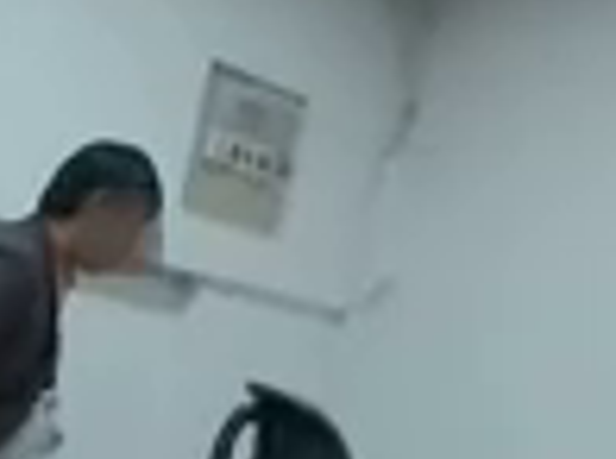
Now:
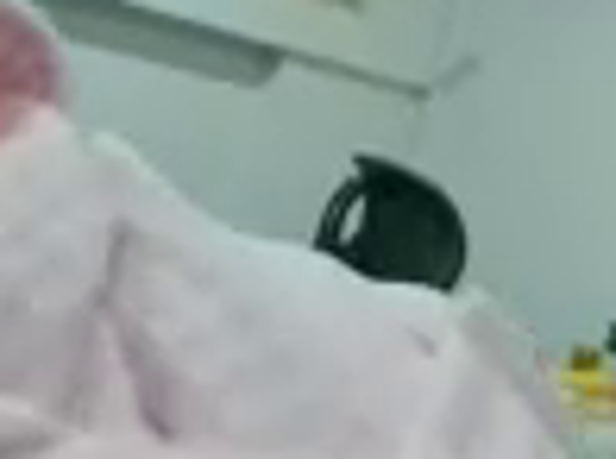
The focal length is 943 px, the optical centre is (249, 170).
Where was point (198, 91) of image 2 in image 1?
[119, 317]
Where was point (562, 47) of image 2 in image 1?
[473, 270]
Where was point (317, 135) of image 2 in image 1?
[230, 360]
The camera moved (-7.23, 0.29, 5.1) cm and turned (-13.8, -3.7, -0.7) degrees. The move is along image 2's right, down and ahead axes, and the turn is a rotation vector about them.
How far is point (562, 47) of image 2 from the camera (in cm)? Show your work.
In image 1: (473, 270)
Lens distortion: too large to triangulate
Depth ≈ 305.2 cm
